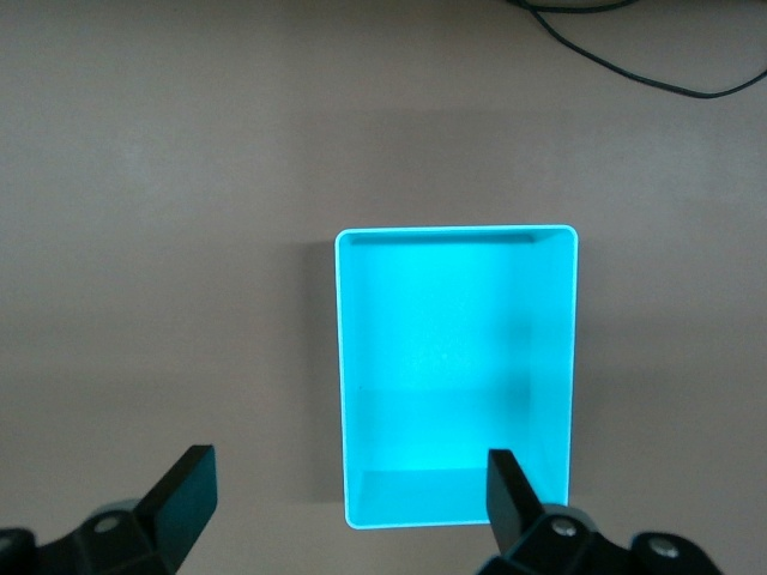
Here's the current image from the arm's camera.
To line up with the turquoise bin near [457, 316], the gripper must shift right.
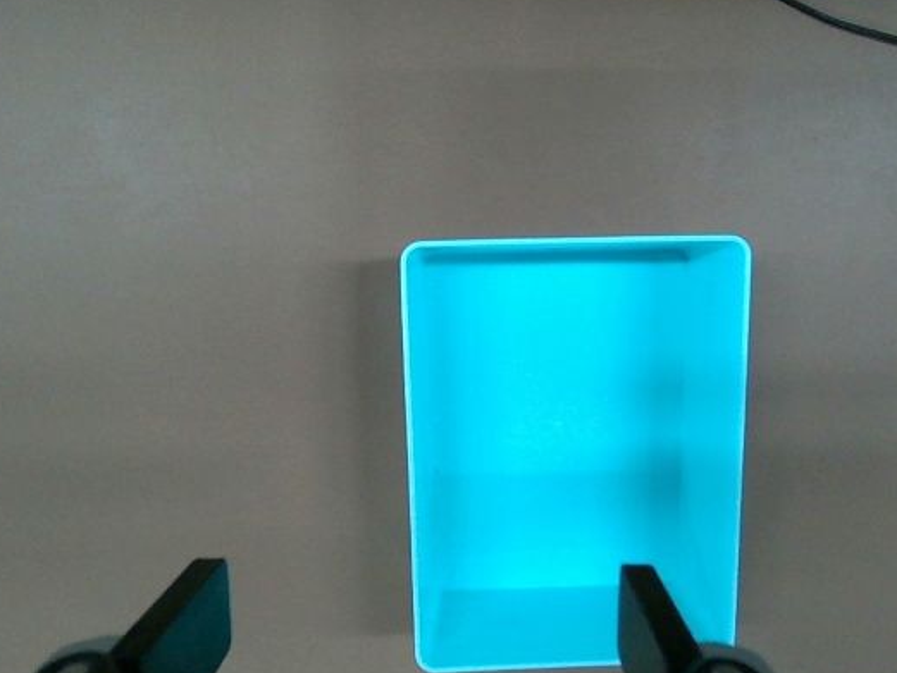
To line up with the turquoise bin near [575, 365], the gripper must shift right.
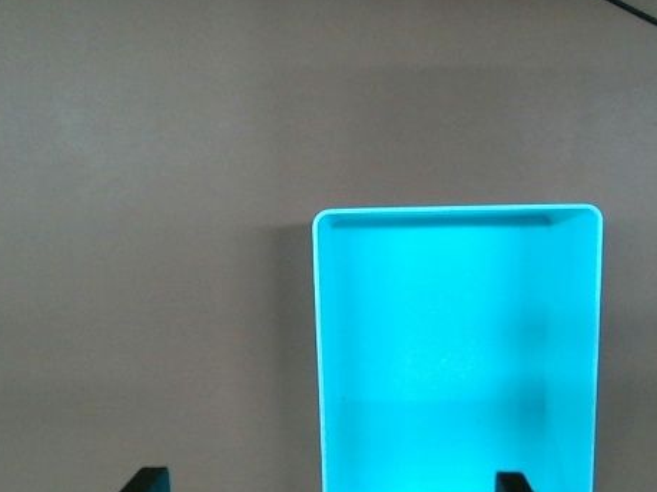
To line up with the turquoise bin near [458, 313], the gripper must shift right.
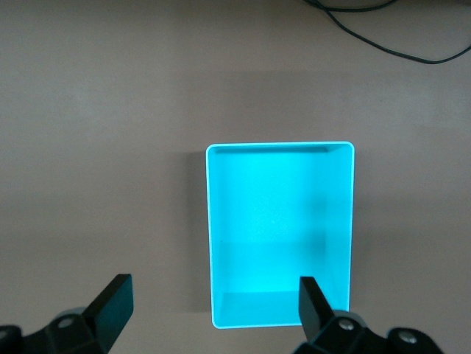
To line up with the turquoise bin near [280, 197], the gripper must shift right.
